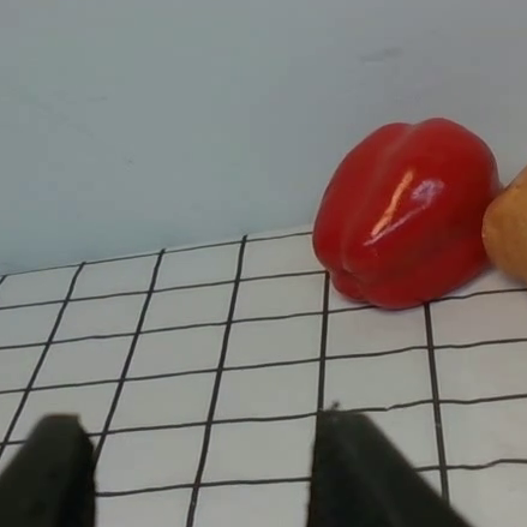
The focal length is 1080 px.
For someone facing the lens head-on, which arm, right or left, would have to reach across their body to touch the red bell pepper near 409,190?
right
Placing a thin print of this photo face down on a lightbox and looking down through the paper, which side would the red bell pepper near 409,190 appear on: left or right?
left
